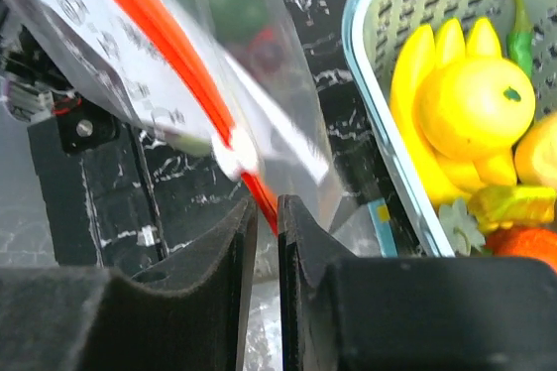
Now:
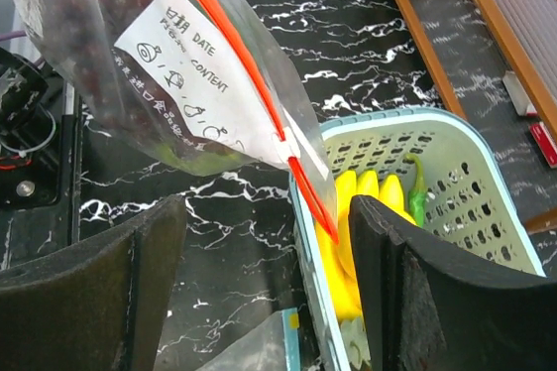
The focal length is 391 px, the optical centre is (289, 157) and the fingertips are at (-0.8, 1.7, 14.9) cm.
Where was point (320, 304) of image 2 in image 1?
[407, 191]
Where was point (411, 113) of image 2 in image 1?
out of view
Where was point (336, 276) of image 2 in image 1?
[425, 156]
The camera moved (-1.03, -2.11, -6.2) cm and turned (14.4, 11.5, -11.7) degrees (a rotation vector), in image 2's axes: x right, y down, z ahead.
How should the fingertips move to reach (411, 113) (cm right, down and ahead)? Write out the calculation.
Match in image 1: out of view, so can't triangulate
Depth by eye: about 37.9 cm
Right of the camera = (x - centre x) * depth / focal length = (411 - 289) * 37.9 / 391 = 11.8 cm
Down from the camera = (y - centre y) * depth / focal length = (113 - 157) * 37.9 / 391 = -4.3 cm
From the fingertips = (right, down, depth) - fingertips = (11.8, -4.3, 37.9) - (-0.8, 1.7, 14.9) = (12.6, -6.0, 23.0) cm
Between the fingers? no
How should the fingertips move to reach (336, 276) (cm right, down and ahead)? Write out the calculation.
Match in image 1: (425, 156)
Lens distortion: small
Corrected for the turn = (425, 156) rotated by (-14.4, -11.5, 11.7) degrees = (333, 274)
Disparity in x = 333 - 336 = -3 px, too small to triangulate
Depth by eye: about 37.9 cm
Right of the camera = (x - centre x) * depth / focal length = (336 - 289) * 37.9 / 391 = 4.6 cm
Down from the camera = (y - centre y) * depth / focal length = (276 - 157) * 37.9 / 391 = 11.5 cm
From the fingertips = (right, down, depth) - fingertips = (4.6, 11.5, 37.9) - (-0.8, 1.7, 14.9) = (5.4, 9.8, 23.0) cm
Between the fingers? no
